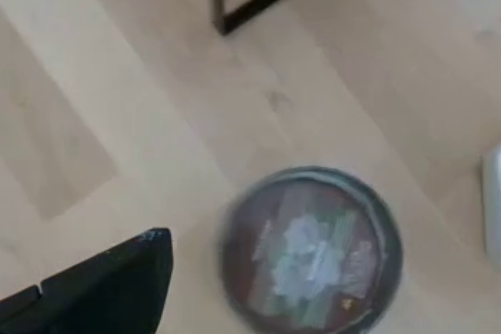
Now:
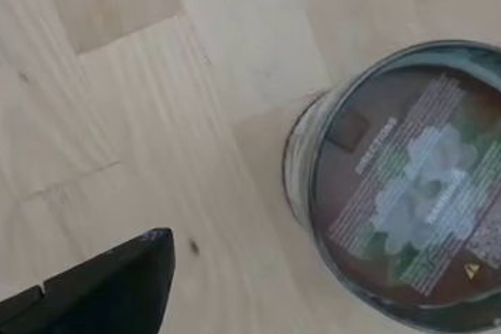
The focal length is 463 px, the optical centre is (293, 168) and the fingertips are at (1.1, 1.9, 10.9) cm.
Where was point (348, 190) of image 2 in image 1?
[252, 273]
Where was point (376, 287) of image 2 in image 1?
[289, 332]
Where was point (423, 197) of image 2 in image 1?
[302, 264]
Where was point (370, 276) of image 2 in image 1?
[282, 326]
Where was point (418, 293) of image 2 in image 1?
[317, 328]
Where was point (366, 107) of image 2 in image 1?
[248, 219]
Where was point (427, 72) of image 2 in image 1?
[284, 185]
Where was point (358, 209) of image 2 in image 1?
[262, 284]
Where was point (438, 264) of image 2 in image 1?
[324, 305]
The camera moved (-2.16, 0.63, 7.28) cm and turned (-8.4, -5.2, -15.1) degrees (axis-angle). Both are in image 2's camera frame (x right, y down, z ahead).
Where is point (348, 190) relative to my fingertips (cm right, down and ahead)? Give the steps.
Match in image 1: (252, 273)
Lens distortion: small
Without the rotation = (252, 273) rotated by (8.4, 5.2, 15.1) degrees = (278, 195)
Disparity in x = 278 - 348 = -70 px
Pixels from centre = 278 - 293 = -15 px
Depth = (focal length * move right - pixels from centre * move ahead) / disparity = (463 * (-2.16) - (-15) * 7.28) / (-70) = (-1000.08 - (-109.2)) / (-70) = -890.88 / (-70) = 12.7 cm
Right of the camera = (x - centre x) * depth / focal length = (348 - 293) * 12.7 / 463 = 1.5 cm
Down from the camera = (y - centre y) * depth / focal length = (190 - 168) * 12.7 / 463 = 0.6 cm
Offset = (right, down, depth) - fingertips = (1.5, 0.6, 12.7) - (1.1, 1.9, 10.9) = (0.4, -1.3, 1.8) cm
Would closing now pinch that exact spot? no
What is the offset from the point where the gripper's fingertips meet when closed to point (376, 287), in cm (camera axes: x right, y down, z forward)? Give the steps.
Match in image 1: (289, 332)
Lens distortion: small
Without the rotation = (289, 332) rotated by (8.4, 5.2, 15.1) degrees = (298, 259)
Disparity in x = 298 - 376 = -78 px
Pixels from centre = 298 - 293 = 5 px
Depth = (focal length * move right - pixels from centre * move ahead) / disparity = (463 * (-2.16) - 5 * 7.28) / (-78) = (-1000.08 - 36.4) / (-78) = -1036.48 / (-78) = 13.3 cm
Right of the camera = (x - centre x) * depth / focal length = (376 - 293) * 13.3 / 463 = 2.4 cm
Down from the camera = (y - centre y) * depth / focal length = (287 - 168) * 13.3 / 463 = 3.4 cm
Offset = (right, down, depth) - fingertips = (2.4, 3.4, 13.3) - (1.1, 1.9, 10.9) = (1.3, 1.5, 2.4) cm
Would closing now pinch that exact spot? no
